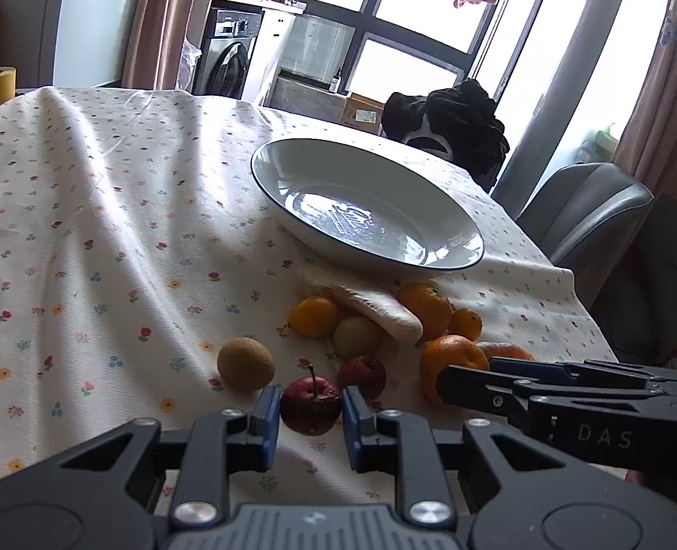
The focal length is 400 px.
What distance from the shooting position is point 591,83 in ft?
3.519

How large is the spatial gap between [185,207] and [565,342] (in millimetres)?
354

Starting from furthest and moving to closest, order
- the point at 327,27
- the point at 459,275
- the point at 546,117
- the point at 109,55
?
the point at 327,27
the point at 546,117
the point at 109,55
the point at 459,275

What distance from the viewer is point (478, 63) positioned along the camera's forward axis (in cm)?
236.2

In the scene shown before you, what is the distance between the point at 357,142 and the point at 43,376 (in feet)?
1.688

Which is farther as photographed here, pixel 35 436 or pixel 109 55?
pixel 109 55

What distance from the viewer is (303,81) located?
9.096ft

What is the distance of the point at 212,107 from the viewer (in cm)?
48.9

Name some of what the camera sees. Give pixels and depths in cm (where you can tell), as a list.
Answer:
- large orange (452, 359)
- white plate (447, 232): 36.5 cm
- small red apple (311, 406): 13.2 cm
- grey chair (587, 211)
- brown round fruit (246, 371): 17.7 cm

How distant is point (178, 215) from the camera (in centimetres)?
27.8

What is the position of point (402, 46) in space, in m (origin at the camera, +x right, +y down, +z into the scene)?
(0.477, -1.641, 2.515)

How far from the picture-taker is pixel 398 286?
0.918 feet

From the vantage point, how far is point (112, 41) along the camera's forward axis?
2.915 ft

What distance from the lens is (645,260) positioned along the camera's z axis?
3.776 feet

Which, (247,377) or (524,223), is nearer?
(247,377)

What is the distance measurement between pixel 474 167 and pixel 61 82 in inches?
50.38

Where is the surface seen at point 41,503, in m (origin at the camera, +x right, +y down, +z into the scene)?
(-0.051, 0.039, 0.047)

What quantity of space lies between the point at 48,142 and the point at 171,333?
0.286m
